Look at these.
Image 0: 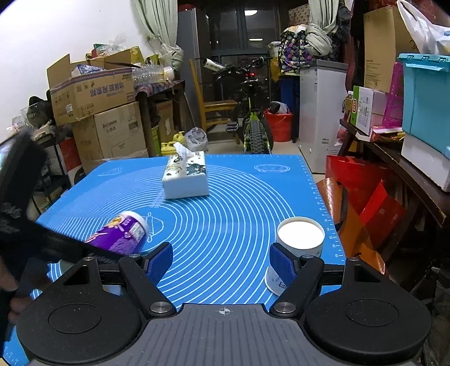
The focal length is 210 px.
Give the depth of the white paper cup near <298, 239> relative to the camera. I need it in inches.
About 7.6 inches.
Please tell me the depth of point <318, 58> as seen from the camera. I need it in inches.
Approximately 57.5 inches.
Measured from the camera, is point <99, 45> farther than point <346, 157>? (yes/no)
Yes.
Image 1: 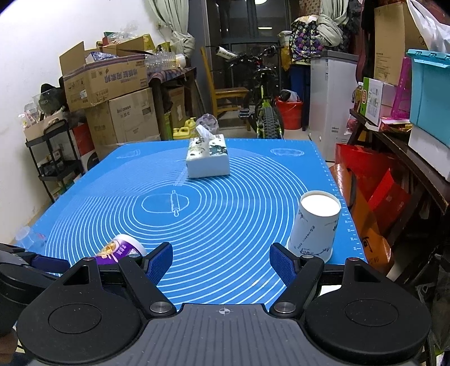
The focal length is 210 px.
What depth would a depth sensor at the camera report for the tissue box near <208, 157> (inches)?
About 16.7 inches from the camera.
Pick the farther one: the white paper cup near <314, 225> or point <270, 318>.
The white paper cup near <314, 225> is the farther one.
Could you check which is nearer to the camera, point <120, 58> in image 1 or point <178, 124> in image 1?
Point <120, 58> in image 1, it seems.
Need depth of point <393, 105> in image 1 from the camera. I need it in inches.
Around 22.3 inches.
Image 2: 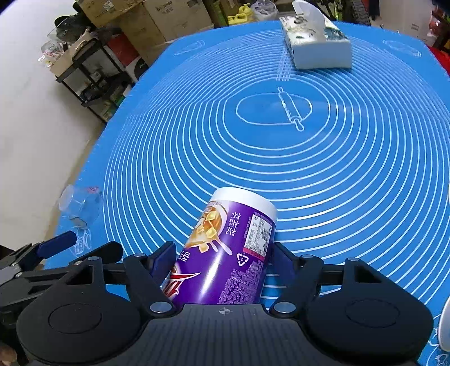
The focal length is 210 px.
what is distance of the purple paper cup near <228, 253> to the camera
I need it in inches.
Roughly 4.4 inches from the viewpoint.
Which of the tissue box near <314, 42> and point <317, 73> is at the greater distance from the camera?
Looks like point <317, 73>.
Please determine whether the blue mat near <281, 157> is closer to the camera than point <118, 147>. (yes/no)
Yes.
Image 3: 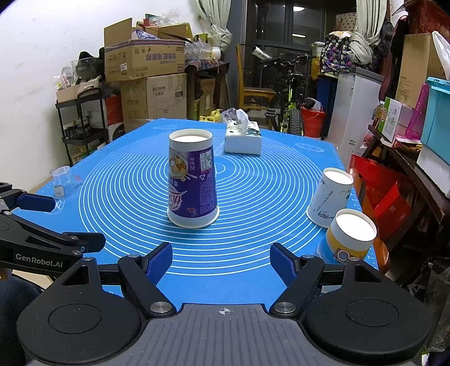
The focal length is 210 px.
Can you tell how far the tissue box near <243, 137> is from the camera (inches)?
Looks like 19.0 inches.
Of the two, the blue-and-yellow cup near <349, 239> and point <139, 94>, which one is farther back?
Point <139, 94> is deeper.
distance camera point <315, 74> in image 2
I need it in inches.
About 9.5 inches from the camera.
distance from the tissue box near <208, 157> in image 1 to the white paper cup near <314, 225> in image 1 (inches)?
Roughly 10.6 inches.
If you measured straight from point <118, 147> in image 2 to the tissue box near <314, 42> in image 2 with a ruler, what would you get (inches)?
It's about 13.5 inches.
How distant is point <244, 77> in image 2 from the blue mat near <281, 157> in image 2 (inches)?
Close to 6.5 inches.
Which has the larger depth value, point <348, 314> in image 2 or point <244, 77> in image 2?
Point <244, 77> in image 2 is further.
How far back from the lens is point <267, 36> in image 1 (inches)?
Its depth is about 90.3 inches.
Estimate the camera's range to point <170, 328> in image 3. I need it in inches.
1.9 inches or so.
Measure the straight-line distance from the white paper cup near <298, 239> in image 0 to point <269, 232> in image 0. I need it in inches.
5.0 inches
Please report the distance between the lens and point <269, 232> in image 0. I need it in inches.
Close to 12.6 inches.
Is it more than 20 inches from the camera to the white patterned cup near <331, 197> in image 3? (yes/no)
No.
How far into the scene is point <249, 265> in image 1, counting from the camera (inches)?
Around 10.2 inches.
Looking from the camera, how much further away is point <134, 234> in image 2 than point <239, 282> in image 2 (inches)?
4.8 inches more distance.
